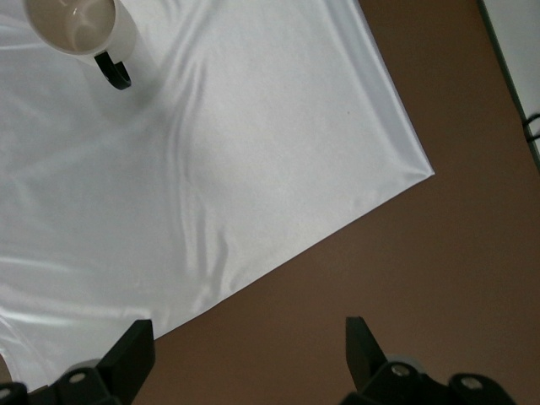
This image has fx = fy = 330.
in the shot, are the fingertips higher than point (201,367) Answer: Yes
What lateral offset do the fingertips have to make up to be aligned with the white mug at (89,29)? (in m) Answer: left: 0.220
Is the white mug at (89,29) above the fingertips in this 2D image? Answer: Yes
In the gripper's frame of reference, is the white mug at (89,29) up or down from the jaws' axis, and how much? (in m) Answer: up: 0.251
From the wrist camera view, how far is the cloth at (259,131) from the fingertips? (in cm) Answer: 34.6
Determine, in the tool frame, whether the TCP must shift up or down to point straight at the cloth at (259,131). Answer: up
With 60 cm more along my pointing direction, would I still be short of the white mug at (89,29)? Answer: No
